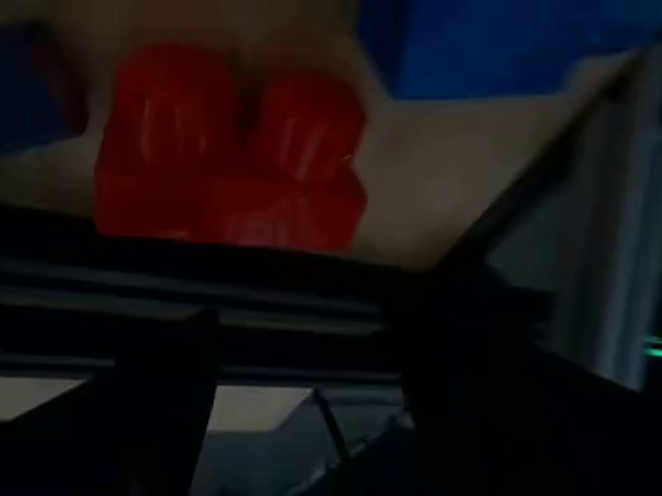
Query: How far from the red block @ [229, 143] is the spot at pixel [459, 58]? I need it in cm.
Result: 5.3cm
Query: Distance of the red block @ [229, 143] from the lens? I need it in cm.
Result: 10.3cm
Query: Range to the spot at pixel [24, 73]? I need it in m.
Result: 0.091m
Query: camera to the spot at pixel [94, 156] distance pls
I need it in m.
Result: 0.122m
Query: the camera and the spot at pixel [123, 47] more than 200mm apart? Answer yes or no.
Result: no
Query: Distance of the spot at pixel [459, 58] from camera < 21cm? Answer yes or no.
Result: yes
